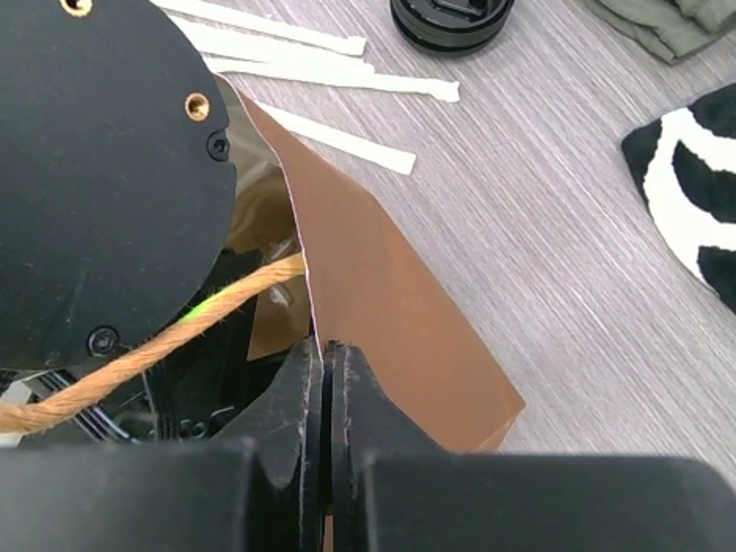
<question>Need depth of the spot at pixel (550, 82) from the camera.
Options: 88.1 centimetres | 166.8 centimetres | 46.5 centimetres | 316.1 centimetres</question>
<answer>46.5 centimetres</answer>
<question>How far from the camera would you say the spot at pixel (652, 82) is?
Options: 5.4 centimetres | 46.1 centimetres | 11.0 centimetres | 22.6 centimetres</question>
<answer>46.1 centimetres</answer>
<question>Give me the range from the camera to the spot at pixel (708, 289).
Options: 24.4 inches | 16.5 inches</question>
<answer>16.5 inches</answer>
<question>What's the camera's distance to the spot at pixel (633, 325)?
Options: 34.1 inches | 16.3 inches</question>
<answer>16.3 inches</answer>
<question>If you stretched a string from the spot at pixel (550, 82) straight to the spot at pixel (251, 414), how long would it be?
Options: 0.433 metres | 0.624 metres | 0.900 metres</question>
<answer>0.433 metres</answer>
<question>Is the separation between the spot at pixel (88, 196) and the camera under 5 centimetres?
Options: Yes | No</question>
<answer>No</answer>
